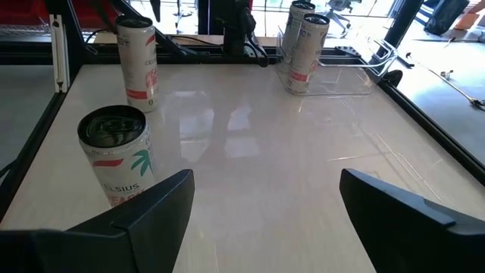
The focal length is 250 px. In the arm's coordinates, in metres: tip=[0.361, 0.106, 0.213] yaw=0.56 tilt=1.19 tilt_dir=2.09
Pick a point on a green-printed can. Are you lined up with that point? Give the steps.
Green-printed can: pixel (116, 155)
Spot straight below the gripper: below the image
Gap right in the image ≈ -0.114 m
Gap up in the image ≈ 0.071 m
Image right, in the arm's axes = (cos(yaw), sin(yaw)) = (cos(0.56), sin(0.56)) = (0.847, 0.531)
Image up, in the arm's axes = (-sin(yaw), cos(yaw)) = (-0.531, 0.847)
Move = gap right × image right + gap up × image up = -0.114 × (0.847, 0.531) + 0.071 × (-0.531, 0.847) = (-0.134, 0.000) m
Target = tip + move = (0.361, 0.106) + (-0.134, 0.000) = (0.227, 0.106) m
Distance to move = √((-0.134)² + 0.000²) = 0.134 m
Lined up (within 0.02 m)? 0.134 ≥ 0.02, so no
